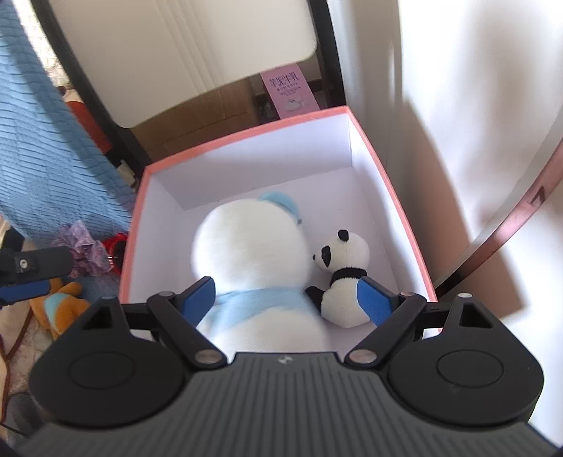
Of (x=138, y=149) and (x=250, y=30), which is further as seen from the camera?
(x=138, y=149)

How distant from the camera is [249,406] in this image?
0.044 meters

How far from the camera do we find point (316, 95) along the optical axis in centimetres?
92.3

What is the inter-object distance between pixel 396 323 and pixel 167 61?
0.336 meters

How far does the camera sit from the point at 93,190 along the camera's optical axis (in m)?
0.280

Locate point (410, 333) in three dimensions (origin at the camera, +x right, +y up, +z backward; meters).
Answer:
(0.041, -0.033, -0.072)

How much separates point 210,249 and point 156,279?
4.70 inches

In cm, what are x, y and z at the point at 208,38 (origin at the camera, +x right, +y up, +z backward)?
(-8.6, 21.9, -23.7)

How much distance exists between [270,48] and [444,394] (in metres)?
0.337

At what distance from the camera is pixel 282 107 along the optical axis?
871 millimetres

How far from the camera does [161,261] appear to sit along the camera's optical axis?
1.033 feet

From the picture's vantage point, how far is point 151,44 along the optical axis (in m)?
0.223

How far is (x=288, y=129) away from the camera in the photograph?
0.310 meters

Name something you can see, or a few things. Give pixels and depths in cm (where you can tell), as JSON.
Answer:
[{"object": "pink carton", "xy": [289, 91], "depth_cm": 86.9}, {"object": "white wall", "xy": [477, 123]}, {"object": "panda", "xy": [344, 279], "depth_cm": 23.2}, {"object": "box", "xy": [389, 197], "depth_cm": 23.7}, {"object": "white plush", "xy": [250, 247], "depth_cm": 22.3}]

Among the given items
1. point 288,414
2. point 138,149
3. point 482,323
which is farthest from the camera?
point 138,149

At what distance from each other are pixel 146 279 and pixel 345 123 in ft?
1.018

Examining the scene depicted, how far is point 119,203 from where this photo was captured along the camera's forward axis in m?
0.307
